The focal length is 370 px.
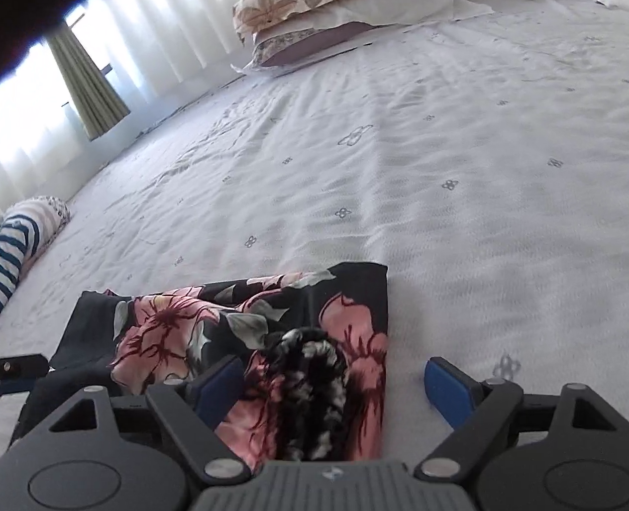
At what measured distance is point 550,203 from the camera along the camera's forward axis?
19.8 centimetres

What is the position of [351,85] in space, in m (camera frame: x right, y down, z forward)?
(0.063, -0.308, 0.621)

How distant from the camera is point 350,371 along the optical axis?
15.1 cm

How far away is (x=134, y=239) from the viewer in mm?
471

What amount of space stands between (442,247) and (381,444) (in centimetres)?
12.1

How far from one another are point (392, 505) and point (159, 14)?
187.7 cm

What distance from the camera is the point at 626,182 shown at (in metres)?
0.18

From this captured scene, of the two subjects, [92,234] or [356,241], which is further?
[92,234]

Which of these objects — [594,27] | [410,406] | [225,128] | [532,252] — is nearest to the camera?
[410,406]

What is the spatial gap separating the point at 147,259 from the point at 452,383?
37.4 centimetres

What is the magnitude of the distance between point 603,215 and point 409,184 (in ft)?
0.49

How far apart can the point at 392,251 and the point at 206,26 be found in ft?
5.36

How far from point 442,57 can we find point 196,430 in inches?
26.67

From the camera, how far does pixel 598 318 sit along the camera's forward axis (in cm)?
13.0

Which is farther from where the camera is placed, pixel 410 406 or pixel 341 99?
pixel 341 99

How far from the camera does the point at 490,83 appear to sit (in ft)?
1.28

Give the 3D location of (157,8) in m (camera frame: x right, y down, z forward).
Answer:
(-0.731, -1.135, 1.317)

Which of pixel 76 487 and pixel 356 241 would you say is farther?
pixel 356 241

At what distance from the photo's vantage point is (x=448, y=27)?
0.78m

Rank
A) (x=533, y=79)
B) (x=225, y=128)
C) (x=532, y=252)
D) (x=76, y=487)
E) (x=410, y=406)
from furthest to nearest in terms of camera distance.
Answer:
(x=225, y=128) > (x=533, y=79) > (x=532, y=252) > (x=410, y=406) > (x=76, y=487)

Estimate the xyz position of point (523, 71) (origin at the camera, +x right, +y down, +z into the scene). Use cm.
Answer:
(26.7, -24.3, 38.4)

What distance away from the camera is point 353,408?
14.0 cm

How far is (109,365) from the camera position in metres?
0.23
